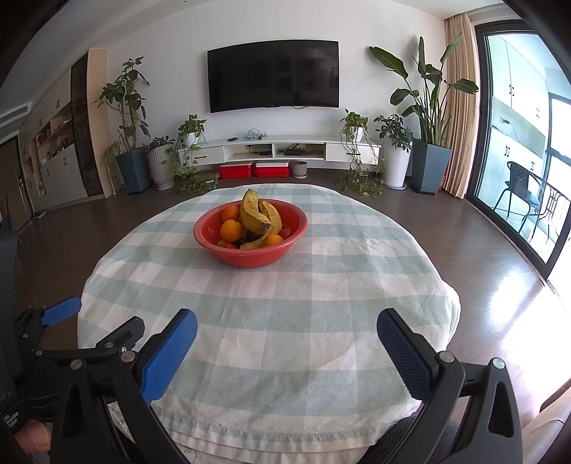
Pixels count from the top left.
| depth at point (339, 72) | 160 cm |
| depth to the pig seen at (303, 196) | not found |
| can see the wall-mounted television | yes |
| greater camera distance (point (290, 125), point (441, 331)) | point (290, 125) |
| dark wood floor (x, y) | (464, 228) |
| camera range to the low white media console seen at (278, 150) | 209 cm |
